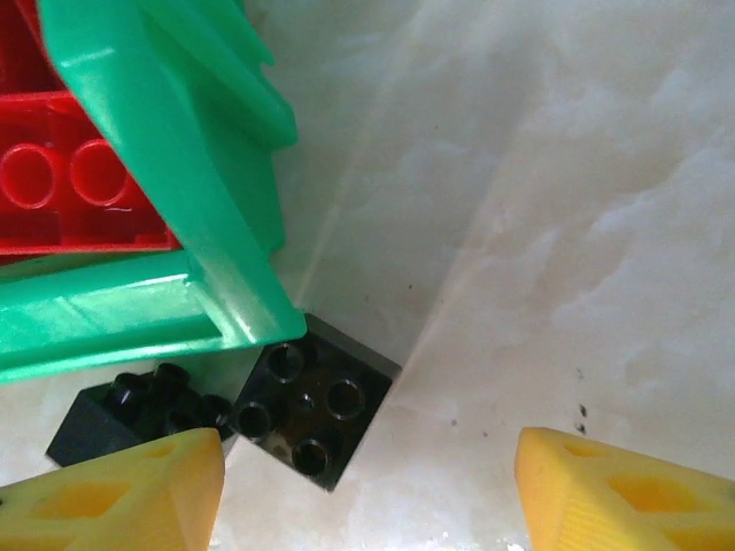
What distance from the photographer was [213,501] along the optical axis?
8.8cm

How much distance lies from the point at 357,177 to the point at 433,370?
0.187 ft

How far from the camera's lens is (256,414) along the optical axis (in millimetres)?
108

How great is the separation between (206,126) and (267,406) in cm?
6.3

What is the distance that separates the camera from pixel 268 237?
119 millimetres

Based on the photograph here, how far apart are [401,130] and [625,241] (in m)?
0.065

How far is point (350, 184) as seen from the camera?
12.7 centimetres

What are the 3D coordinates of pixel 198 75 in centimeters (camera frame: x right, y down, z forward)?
(-3.0, -3.6, 8.0)

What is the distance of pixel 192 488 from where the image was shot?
0.078 metres

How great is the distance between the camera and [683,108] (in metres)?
0.111

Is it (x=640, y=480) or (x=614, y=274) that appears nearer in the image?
(x=640, y=480)

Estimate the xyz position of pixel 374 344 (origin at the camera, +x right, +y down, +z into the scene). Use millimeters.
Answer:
(2, 18, 124)

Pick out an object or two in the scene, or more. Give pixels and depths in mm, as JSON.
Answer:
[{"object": "teal container", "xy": [213, 212], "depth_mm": 72}, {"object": "square black lego", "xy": [310, 408], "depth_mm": 106}, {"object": "desk", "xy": [551, 230], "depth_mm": 116}]

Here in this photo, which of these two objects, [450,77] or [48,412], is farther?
[48,412]

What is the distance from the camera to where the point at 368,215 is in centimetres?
12.6

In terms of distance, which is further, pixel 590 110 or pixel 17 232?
pixel 590 110

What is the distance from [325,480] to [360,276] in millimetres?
53

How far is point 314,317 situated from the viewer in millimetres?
126
